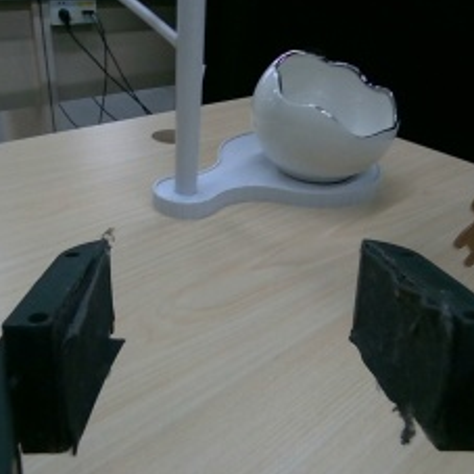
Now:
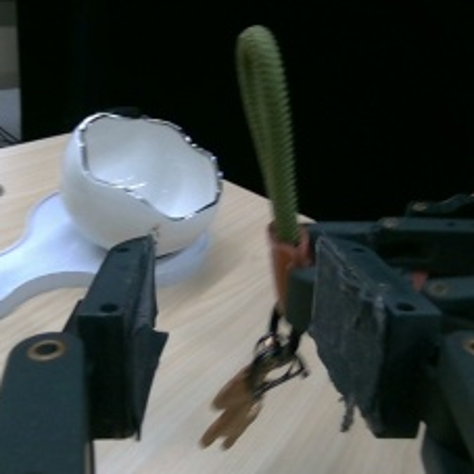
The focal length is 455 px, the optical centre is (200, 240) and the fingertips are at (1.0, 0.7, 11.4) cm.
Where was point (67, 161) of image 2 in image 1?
[261, 92]
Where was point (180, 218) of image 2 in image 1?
[366, 136]
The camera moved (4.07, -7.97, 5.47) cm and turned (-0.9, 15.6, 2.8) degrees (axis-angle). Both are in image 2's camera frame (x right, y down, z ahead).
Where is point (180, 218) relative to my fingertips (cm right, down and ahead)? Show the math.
Match in image 1: (366, 136)
Lens distortion: small
With the camera's turn undone = (366, 136) rotated by (0.9, -15.6, -2.8) degrees = (231, 130)
Shift in y = 130 - 218 = -88 px
Pixels from centre = 130 - 240 = -110 px
Depth = (focal length * move down - pixels from centre * move ahead) / shift = (455 * (-7.97) - (-110) * 5.47) / (-88) = (-3626.35 - (-601.7)) / (-88) = -3024.65 / (-88) = 34.4 cm
Right of the camera = (x - centre x) * depth / focal length = (180 - 200) * 34.4 / 455 = -1.5 cm
Down from the camera = (y - centre y) * depth / focal length = (218 - 240) * 34.4 / 455 = -1.7 cm
From the fingertips = (right, down, depth) - fingertips = (-1.5, -1.7, 34.4) - (1.0, 0.7, 11.4) = (-2.5, -2.4, 23.0) cm
Is that point where the fingertips would close? no
